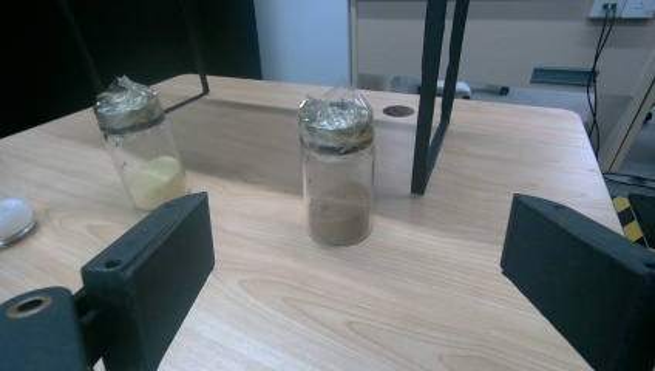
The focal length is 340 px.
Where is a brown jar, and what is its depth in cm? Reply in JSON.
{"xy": [337, 173], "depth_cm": 26.7}
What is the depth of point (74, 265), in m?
0.30
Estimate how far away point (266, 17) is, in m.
1.86
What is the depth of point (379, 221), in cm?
34.0
